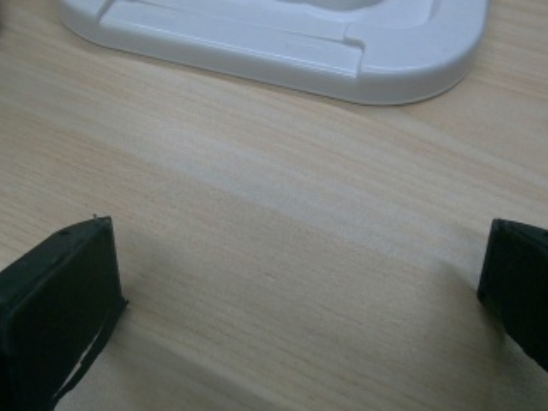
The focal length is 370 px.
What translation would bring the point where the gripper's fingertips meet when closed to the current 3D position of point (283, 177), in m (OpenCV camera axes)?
(-0.003, -0.015, 0.001)

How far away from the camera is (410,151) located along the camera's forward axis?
11.8 centimetres

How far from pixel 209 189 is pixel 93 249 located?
0.044 meters

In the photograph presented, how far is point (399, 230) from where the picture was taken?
0.106 meters

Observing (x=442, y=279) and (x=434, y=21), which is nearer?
(x=442, y=279)

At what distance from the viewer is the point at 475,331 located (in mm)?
94

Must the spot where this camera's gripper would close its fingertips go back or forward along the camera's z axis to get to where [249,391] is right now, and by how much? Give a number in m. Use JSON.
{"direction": "back", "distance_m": 0.026}

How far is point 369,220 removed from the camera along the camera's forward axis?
0.107m

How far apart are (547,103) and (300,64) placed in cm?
8.5

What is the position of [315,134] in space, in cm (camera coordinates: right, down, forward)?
(1.3, -2.3, 12.1)

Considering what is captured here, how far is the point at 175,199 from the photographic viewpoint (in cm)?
10.9

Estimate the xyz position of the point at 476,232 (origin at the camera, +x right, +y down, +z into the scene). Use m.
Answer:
(0.057, 0.007, 0.106)

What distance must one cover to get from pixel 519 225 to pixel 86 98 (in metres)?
0.132

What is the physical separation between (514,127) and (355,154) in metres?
0.055

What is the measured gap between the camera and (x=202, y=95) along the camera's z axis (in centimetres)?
12.7

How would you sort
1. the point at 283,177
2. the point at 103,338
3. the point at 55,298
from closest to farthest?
1. the point at 55,298
2. the point at 103,338
3. the point at 283,177

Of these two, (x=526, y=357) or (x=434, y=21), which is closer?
(x=526, y=357)

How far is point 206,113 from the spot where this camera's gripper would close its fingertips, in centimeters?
4.8

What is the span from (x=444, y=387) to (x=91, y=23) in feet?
0.516

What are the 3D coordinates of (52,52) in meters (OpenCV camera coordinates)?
(-0.083, -0.058, 0.136)

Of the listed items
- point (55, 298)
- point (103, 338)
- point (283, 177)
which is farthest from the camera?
point (283, 177)

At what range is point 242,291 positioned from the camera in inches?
3.82

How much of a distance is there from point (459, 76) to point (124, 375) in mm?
136

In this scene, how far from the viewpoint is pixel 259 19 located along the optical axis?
135mm

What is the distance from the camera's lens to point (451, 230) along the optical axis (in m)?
0.106

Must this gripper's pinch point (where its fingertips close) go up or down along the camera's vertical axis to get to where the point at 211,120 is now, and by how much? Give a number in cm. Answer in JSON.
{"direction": "up", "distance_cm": 3.4}

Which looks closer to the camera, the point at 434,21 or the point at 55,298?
the point at 55,298
